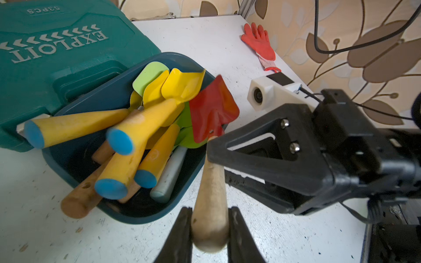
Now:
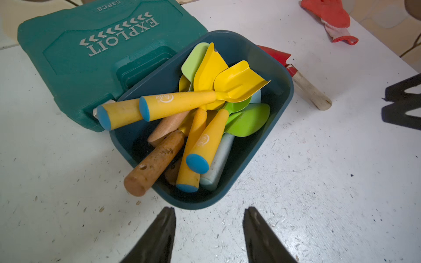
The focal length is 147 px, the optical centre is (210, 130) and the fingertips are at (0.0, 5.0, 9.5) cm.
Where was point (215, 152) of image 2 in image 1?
[165, 167]
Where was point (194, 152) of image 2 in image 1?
[142, 168]
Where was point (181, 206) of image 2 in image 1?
[133, 222]
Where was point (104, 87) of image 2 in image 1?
[34, 99]
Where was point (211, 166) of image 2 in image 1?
[163, 179]
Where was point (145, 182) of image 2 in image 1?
[88, 201]
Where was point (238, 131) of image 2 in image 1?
[191, 143]
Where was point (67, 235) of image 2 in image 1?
out of view
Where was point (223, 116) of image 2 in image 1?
[174, 131]
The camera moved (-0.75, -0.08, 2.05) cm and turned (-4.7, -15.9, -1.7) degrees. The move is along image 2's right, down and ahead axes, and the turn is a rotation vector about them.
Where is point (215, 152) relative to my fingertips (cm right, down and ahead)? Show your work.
Match in image 1: (165, 167)
Lens distortion: small
Corrected for the turn = (165, 167) rotated by (4.7, 15.9, 1.7) degrees = (207, 152)
Shift in x = 207 - 215 = -8 px, too small to triangulate
Estimated depth ≈ 16.1 cm
Right of the camera ≈ 0.6 cm
Down from the camera ≈ 2.2 cm
From the fingertips = (right, down, depth) - fingertips = (0.6, 2.2, 16.1) - (0.0, 5.0, 9.5) = (0.6, -2.8, 6.6) cm
Between the fingers? no
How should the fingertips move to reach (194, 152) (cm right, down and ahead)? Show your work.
Match in image 1: (142, 168)
Lens distortion: small
Corrected for the turn = (142, 168) rotated by (4.7, 15.9, 1.7) degrees = (187, 152)
Shift in x = 187 - 194 = -7 px, too small to triangulate
Estimated depth ≈ 14.3 cm
Right of the camera ≈ -1.5 cm
Down from the camera ≈ 2.0 cm
From the fingertips = (right, down, depth) - fingertips = (-1.5, 2.0, 14.3) - (0.0, 5.0, 9.5) = (-1.5, -3.0, 4.8) cm
Between the fingers? no
